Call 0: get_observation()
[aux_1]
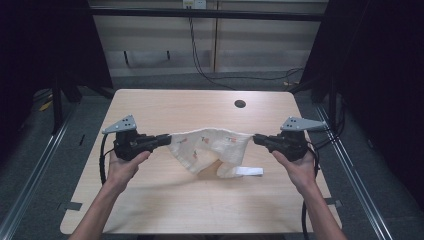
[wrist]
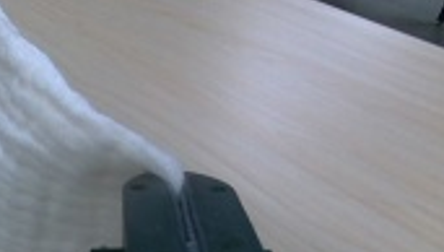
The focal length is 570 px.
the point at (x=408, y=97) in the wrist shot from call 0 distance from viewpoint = 0.449 metres
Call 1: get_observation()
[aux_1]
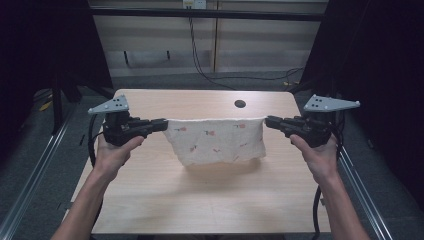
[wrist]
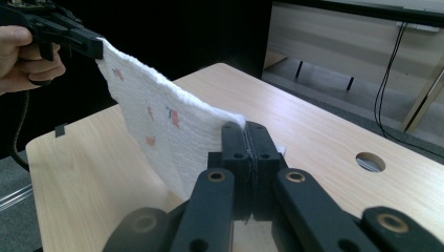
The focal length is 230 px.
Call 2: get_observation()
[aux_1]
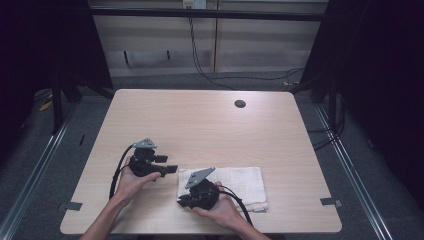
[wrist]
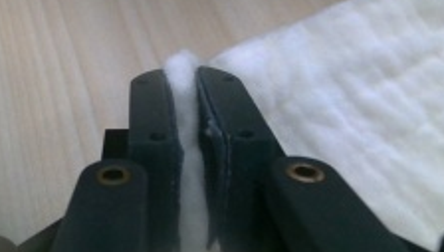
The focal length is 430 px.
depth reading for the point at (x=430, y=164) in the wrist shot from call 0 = 0.392 metres
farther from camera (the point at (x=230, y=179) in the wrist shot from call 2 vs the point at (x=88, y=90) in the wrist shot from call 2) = the point at (x=88, y=90) in the wrist shot from call 2
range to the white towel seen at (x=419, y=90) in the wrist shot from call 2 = 0.119 metres
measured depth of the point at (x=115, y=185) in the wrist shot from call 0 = 0.121 metres
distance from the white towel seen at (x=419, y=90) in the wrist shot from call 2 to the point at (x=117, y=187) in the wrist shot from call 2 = 0.086 metres
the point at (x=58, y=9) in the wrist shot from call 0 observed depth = 0.549 metres
